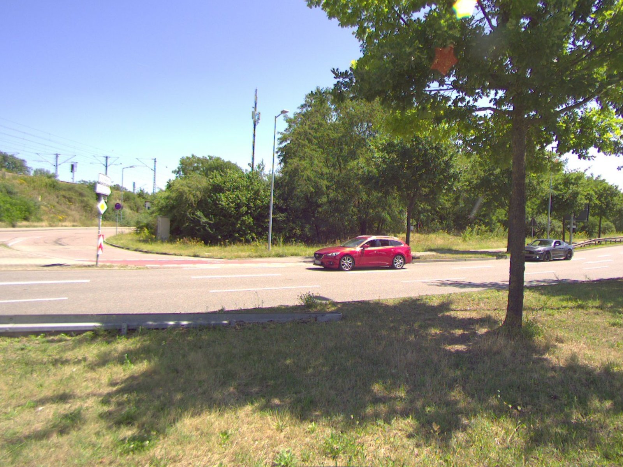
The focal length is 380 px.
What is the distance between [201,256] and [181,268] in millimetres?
6927

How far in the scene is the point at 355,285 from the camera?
10.4 meters

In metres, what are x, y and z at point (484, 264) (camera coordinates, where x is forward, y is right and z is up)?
(18.18, 8.48, -1.48)

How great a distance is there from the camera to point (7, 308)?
7.20 meters

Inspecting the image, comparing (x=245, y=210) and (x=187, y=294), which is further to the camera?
(x=245, y=210)

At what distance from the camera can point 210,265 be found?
1585cm

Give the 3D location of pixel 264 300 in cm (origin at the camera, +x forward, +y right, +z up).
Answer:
(828, -98, -137)

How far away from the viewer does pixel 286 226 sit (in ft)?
97.5

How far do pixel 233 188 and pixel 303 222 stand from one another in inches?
229

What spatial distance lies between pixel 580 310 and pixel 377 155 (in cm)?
1648

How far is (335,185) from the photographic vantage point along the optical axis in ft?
102

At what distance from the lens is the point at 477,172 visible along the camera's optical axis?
27.2 metres

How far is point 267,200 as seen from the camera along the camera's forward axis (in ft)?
93.9

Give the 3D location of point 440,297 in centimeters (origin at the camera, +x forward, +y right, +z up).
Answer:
(776, 268, -127)

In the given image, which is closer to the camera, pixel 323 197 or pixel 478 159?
pixel 478 159

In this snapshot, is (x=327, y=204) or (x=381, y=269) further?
(x=327, y=204)

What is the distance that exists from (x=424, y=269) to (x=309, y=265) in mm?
4820

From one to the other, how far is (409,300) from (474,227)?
3746 cm

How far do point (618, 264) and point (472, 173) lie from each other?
12331mm

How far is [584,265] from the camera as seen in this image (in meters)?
17.6

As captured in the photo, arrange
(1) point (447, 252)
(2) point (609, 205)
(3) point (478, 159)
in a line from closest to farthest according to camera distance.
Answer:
(3) point (478, 159), (1) point (447, 252), (2) point (609, 205)

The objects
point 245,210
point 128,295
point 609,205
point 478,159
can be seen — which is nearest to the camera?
point 478,159

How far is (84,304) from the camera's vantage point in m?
7.60
